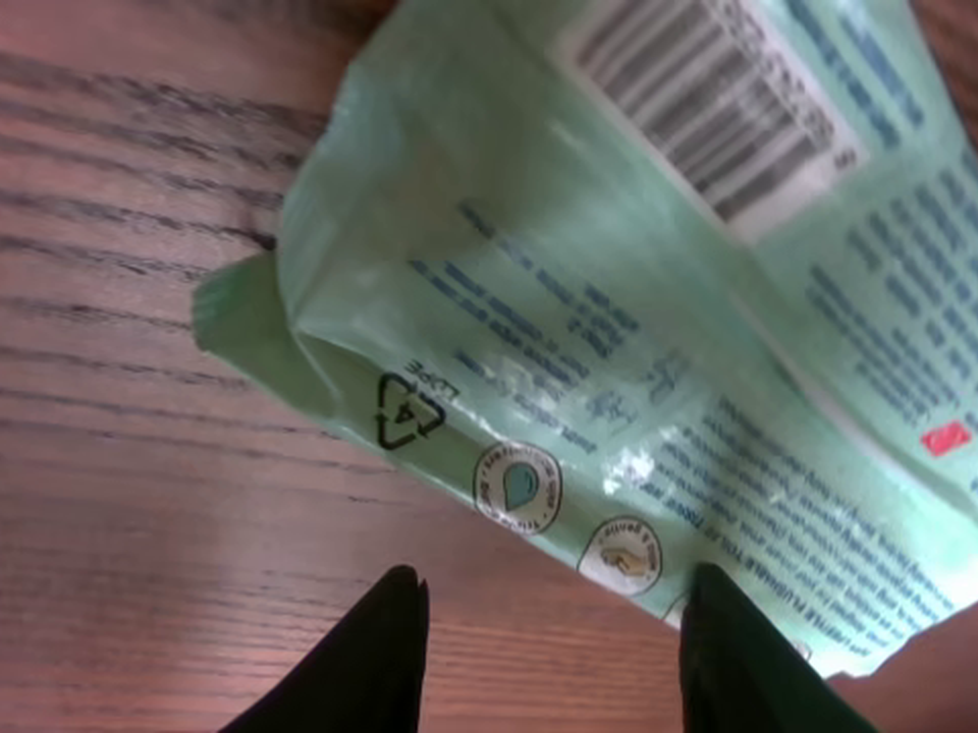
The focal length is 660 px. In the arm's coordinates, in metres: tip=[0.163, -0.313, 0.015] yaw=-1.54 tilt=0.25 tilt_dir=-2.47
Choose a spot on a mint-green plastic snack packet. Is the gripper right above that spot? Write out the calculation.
Mint-green plastic snack packet: pixel (655, 288)
Spot straight below the gripper: (519, 476)
Gap right in the picture ≈ 0.014 m
Gap up in the picture ≈ 0.049 m
Picture right, in the arm's axes = (cos(yaw), sin(yaw)) = (cos(-1.54), sin(-1.54)) = (0.031, -1.000)
Picture up, in the arm's axes = (-sin(yaw), cos(yaw)) = (1.000, 0.031)
Move = gap right × picture right + gap up × picture up = 0.014 × (0.031, -1.000) + 0.049 × (1.000, 0.031) = (0.049, -0.012) m
New position = tip + move = (0.163, -0.313) + (0.049, -0.012) = (0.212, -0.325) m
Length of the move = √(0.049² + (-0.012)²) = 0.050 m
Lined up (within 0.02 m)? 0.050 ≥ 0.02, so no
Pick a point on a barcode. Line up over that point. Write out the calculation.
Barcode: pixel (687, 62)
Spot straight below the gripper: (519, 476)
Gap right in the picture ≈ 0.014 m
Gap up in the picture ≈ 0.072 m
Picture right, in the arm's axes = (cos(yaw), sin(yaw)) = (cos(-1.54), sin(-1.54)) = (0.031, -1.000)
Picture up, in the arm's axes = (-sin(yaw), cos(yaw)) = (1.000, 0.031)
Move = gap right × picture right + gap up × picture up = 0.014 × (0.031, -1.000) + 0.072 × (1.000, 0.031) = (0.072, -0.012) m
New position = tip + move = (0.163, -0.313) + (0.072, -0.012) = (0.235, -0.325) m
Length of the move = √(0.072² + (-0.012)²) = 0.073 m
Lined up before the move (within 0.02 m)? 0.073 ≥ 0.02, so no
